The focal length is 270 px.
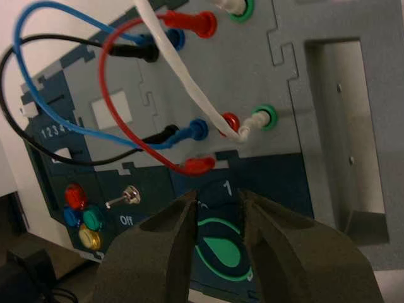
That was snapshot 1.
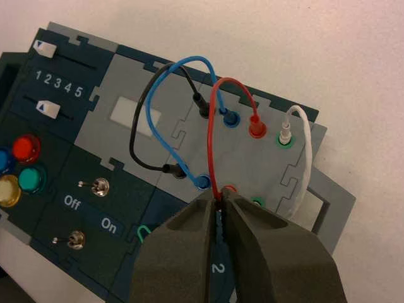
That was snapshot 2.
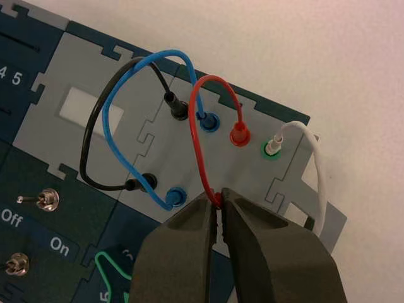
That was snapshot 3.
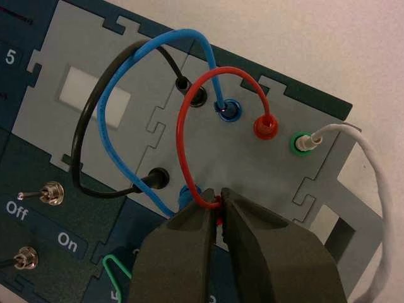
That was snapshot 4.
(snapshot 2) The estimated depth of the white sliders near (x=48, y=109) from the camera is 0.26 m.
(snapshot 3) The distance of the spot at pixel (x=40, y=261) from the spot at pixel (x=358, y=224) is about 0.27 m.
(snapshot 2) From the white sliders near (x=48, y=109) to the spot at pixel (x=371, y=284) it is 0.35 m.
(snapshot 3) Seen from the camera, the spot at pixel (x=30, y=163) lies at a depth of 0.21 m.
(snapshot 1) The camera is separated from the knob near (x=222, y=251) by 0.16 m.
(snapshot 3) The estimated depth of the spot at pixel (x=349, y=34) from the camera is 0.26 m.
